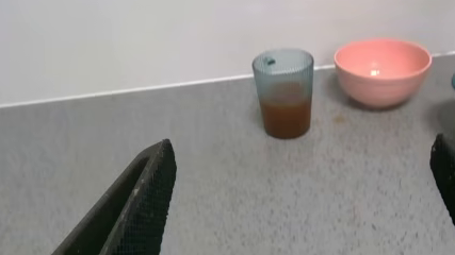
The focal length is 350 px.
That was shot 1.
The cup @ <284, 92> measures 7.3 centimeters across.
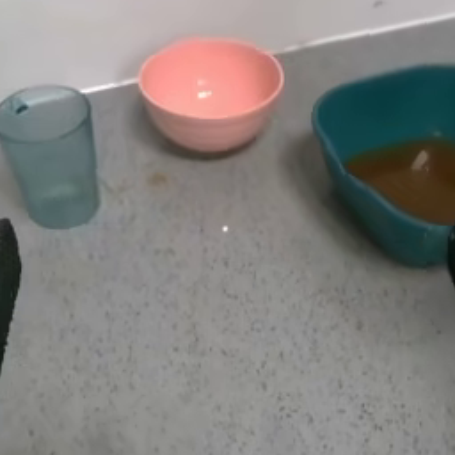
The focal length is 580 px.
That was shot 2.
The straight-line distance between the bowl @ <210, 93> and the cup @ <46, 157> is 23.6 centimeters.
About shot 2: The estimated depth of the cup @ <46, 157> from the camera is 48.2 centimeters.
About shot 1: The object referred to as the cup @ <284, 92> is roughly 13.0 centimeters long.
